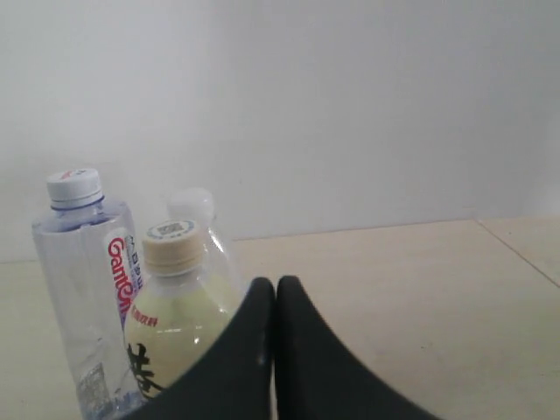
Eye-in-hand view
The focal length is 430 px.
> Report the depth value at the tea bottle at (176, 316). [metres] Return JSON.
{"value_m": 0.215}
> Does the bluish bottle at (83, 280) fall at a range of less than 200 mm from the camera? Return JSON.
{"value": false}
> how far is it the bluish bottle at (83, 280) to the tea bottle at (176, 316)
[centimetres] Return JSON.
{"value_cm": 9.9}
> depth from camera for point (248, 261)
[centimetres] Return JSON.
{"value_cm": 63.6}
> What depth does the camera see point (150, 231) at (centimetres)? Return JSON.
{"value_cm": 22.1}
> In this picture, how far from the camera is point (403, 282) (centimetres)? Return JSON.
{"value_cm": 55.1}
